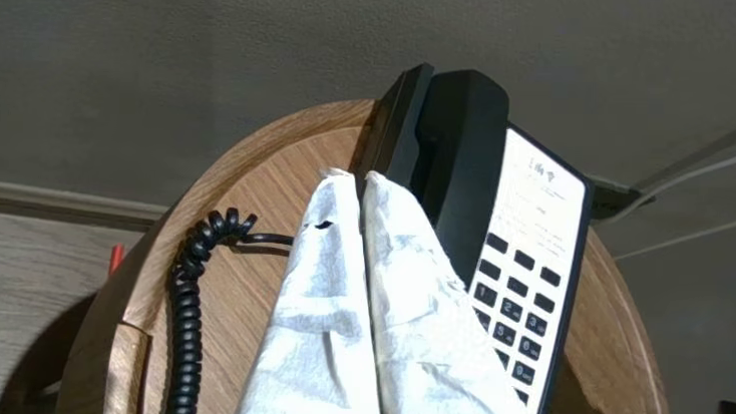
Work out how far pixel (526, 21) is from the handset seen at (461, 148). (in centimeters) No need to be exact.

Approximately 22 centimeters.

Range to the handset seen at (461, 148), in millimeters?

Approximately 350 millimeters.

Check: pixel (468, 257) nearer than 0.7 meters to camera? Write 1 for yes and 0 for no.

1

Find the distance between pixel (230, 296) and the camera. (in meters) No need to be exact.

Approximately 0.34 meters.

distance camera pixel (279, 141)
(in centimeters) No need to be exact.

Approximately 39 centimeters.

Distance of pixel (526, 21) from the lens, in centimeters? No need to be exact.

Approximately 53 centimeters.

